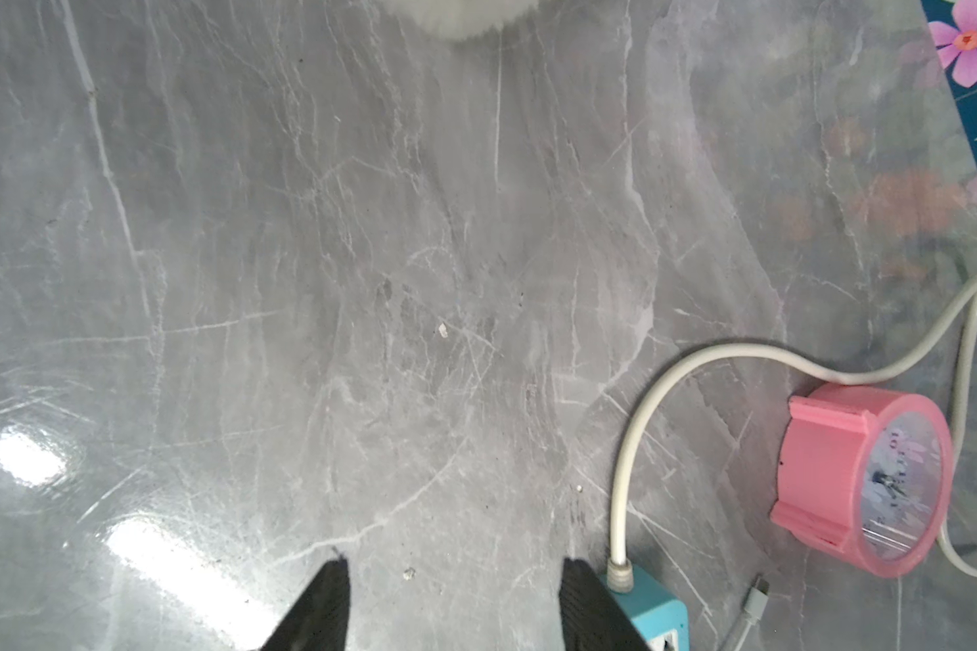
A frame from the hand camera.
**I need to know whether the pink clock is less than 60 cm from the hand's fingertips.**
yep

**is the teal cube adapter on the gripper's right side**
yep

